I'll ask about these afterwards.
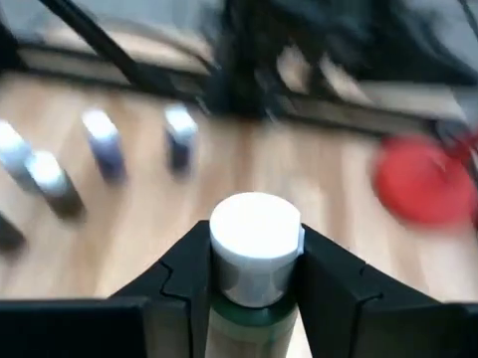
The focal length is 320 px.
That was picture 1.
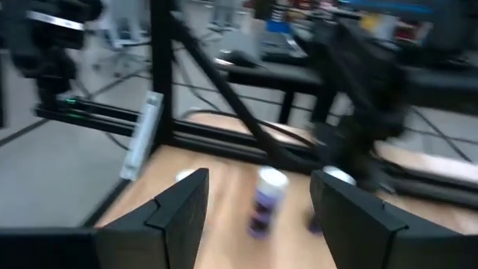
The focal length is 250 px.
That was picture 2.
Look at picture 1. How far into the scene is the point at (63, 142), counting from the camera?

Roughly 43.4 centimetres.

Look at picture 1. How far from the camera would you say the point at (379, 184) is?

Roughly 47.4 centimetres from the viewpoint.

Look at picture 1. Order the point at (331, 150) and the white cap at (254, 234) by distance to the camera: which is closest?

The white cap at (254, 234) is closest.

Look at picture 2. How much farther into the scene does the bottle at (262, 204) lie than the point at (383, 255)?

24.0 centimetres, approximately.

